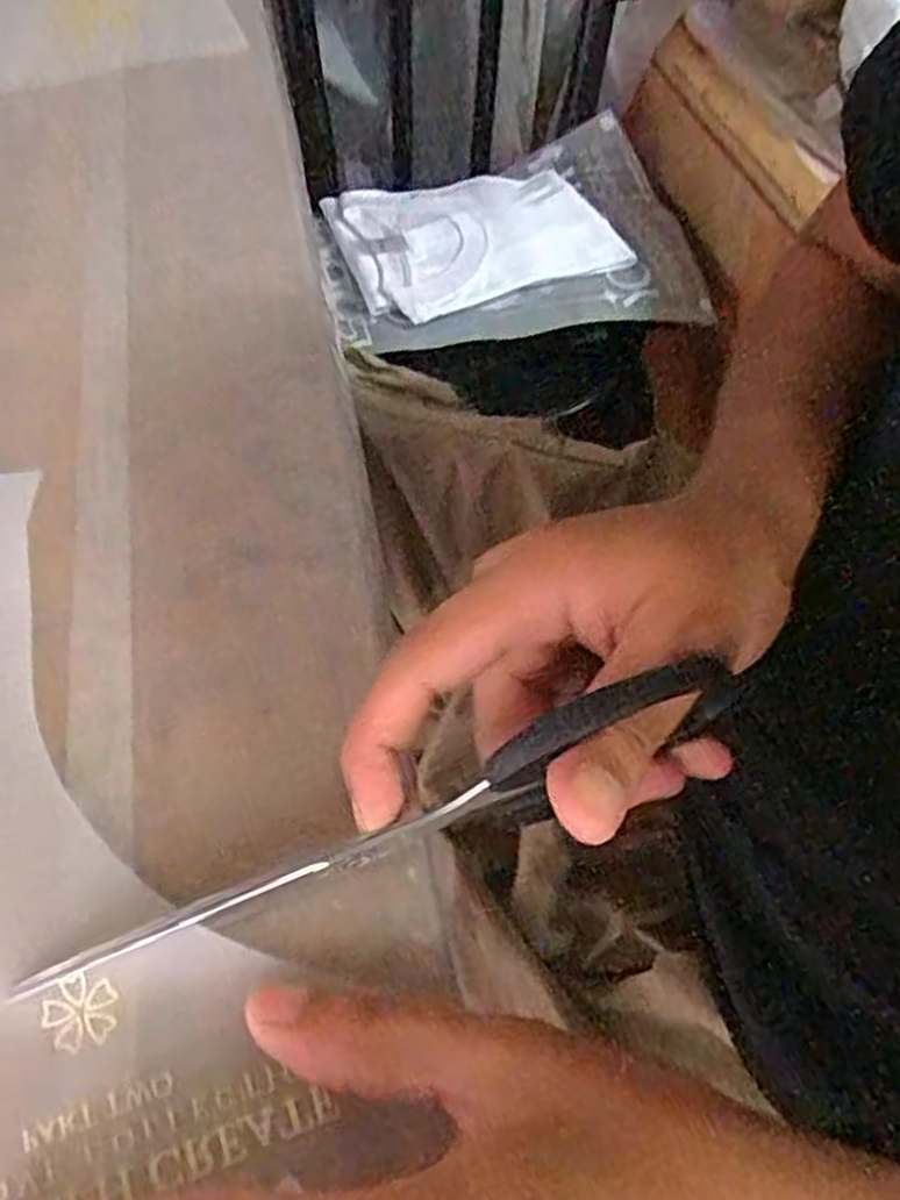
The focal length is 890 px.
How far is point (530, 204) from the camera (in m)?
0.86
